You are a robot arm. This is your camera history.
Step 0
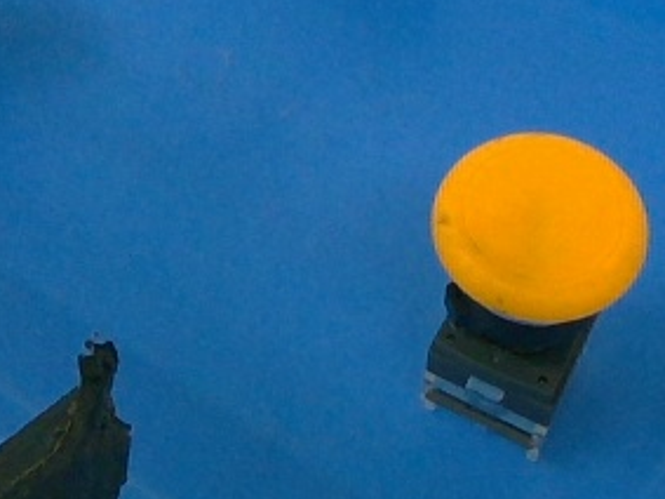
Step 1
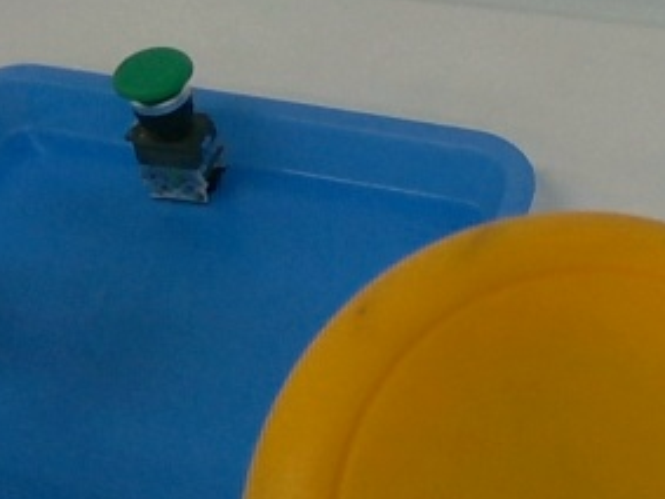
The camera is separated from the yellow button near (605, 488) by 6 cm.
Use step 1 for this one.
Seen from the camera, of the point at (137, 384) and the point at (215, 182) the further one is the point at (215, 182).
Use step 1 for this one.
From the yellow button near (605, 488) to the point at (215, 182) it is 44 cm.
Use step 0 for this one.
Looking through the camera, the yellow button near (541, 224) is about 16 cm away.
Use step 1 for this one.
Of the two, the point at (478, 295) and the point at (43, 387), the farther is the point at (43, 387).
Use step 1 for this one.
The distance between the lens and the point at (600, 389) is 7 cm.
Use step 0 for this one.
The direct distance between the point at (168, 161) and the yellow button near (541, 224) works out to 14 cm.
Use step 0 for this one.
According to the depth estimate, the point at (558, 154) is 17 cm from the camera.
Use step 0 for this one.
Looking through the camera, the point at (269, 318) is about 24 cm away.
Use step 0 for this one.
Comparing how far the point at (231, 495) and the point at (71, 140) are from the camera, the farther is the point at (71, 140).
